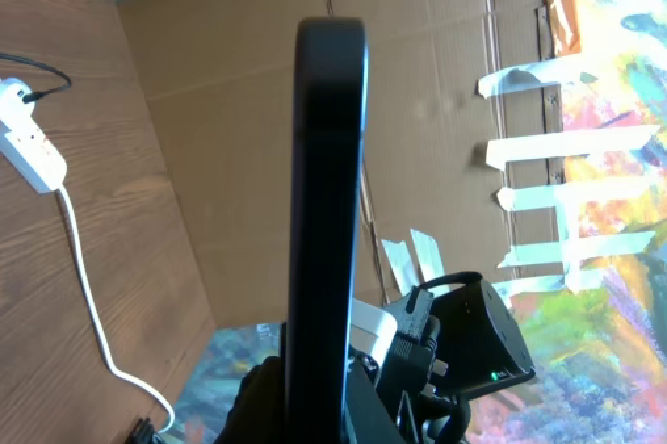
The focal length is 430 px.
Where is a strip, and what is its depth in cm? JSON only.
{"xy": [590, 141], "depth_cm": 88.7}
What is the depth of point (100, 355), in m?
0.658
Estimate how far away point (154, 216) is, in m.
0.910
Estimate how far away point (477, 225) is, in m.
0.966
